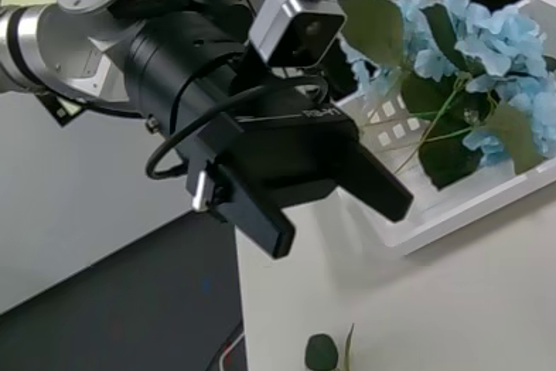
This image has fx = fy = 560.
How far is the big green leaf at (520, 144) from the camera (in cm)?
67.5
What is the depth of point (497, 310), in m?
0.58
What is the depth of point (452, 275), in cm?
64.7
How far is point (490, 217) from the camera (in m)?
0.68
